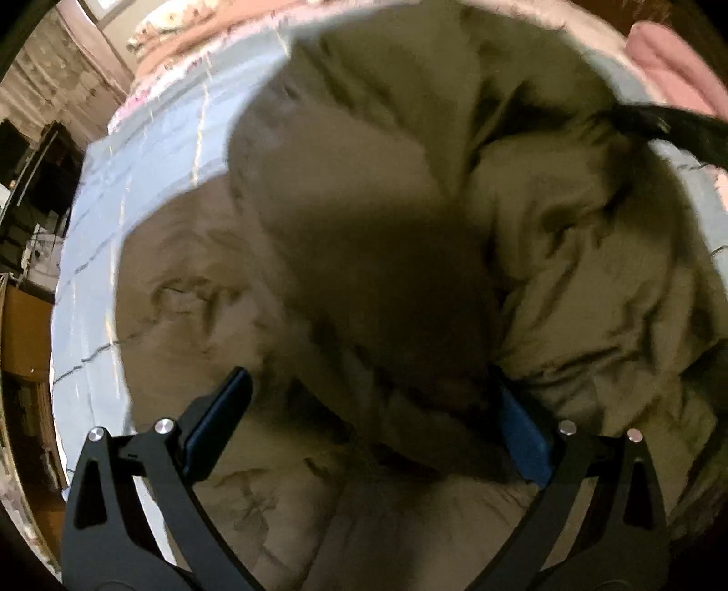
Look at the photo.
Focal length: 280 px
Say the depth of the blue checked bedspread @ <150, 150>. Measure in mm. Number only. 319
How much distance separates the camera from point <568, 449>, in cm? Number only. 5
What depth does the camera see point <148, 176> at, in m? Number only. 0.29
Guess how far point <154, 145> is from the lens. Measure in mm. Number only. 320
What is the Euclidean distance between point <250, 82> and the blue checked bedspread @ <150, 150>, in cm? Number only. 20
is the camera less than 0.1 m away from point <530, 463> Yes.
